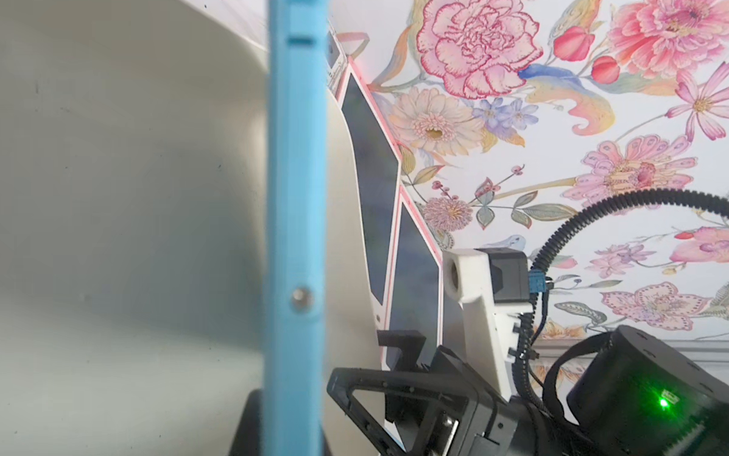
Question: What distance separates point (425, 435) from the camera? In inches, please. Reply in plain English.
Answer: It's roughly 10.1 inches from the lens.

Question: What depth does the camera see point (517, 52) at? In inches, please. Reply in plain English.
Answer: Roughly 20.6 inches.

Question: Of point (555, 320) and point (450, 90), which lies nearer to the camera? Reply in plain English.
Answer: Should be point (450, 90).

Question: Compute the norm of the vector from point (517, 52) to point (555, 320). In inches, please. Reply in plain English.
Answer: That's roughly 25.0 inches.

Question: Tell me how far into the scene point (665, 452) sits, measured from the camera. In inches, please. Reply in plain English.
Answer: It's about 10.5 inches away.

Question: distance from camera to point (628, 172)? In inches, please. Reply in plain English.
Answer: About 25.8 inches.

